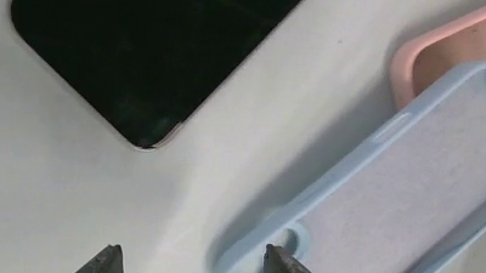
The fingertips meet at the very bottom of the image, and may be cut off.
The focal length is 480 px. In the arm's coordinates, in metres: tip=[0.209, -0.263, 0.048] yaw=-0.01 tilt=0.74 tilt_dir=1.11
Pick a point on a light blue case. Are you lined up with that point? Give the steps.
Light blue case: at (389, 195)
Going straight down, the gripper lands at: (154, 228)
Gap right in the image: about 0.116 m
Gap up in the image: about 0.003 m
Image right, in the arm's axes = (cos(yaw), sin(yaw)) = (cos(-0.01), sin(-0.01)) = (1.000, -0.010)
Image up, in the arm's axes = (-sin(yaw), cos(yaw)) = (0.010, 1.000)
Move = gap right * image right + gap up * image up = 0.116 * (1.000, -0.010) + 0.003 * (0.010, 1.000) = (0.116, 0.002) m
Goal = tip + move = (0.209, -0.263) + (0.116, 0.002) = (0.325, -0.261) m
Distance to move = sqrt(0.116^2 + 0.002^2) = 0.116 m
Lined up (within 0.02 m)? 0.116 >= 0.02, so no
